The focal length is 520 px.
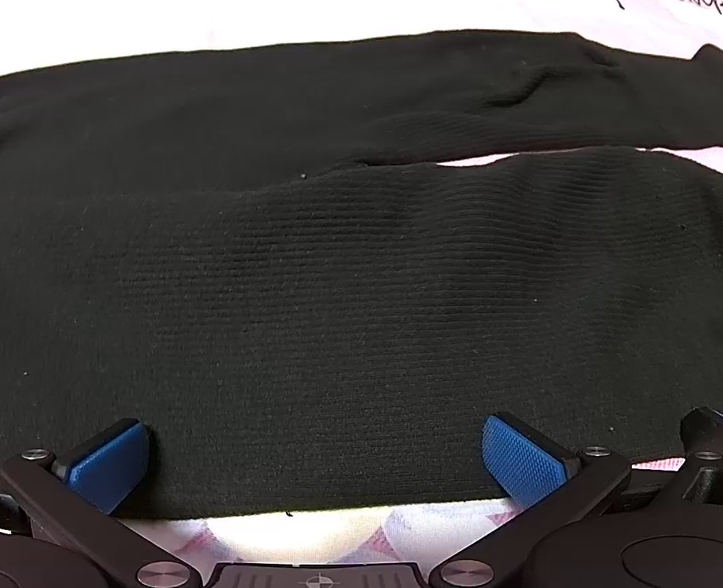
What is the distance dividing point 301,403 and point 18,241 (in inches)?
4.85

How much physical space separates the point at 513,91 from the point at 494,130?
0.130ft

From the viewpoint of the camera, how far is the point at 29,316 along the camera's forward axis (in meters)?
0.148

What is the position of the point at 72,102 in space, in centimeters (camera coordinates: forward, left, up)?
(24.3, 16.0, 10.9)

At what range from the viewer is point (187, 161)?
0.220 meters

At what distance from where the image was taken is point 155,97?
24.9 centimetres

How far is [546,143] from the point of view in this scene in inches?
9.54

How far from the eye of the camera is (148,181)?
0.211 metres

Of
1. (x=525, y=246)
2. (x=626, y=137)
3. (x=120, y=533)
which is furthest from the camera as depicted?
(x=626, y=137)

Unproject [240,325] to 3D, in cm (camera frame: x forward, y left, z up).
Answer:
(15.0, 3.6, -0.9)

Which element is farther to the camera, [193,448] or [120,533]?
[193,448]

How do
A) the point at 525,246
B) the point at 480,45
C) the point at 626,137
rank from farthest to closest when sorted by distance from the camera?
the point at 480,45 > the point at 626,137 > the point at 525,246

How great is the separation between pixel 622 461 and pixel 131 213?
6.38 inches

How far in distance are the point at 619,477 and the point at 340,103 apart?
0.221 metres

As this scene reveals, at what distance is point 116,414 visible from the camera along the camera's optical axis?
0.135 m

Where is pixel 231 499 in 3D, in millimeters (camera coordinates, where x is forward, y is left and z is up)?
(131, 35, -57)

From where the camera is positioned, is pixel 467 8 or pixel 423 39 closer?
pixel 423 39

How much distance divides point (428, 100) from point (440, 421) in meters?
0.180

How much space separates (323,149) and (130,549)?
19.5cm

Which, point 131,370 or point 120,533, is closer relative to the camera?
point 120,533

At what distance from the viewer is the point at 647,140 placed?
254 millimetres

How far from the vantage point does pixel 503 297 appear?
166 mm

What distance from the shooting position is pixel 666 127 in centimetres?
26.3
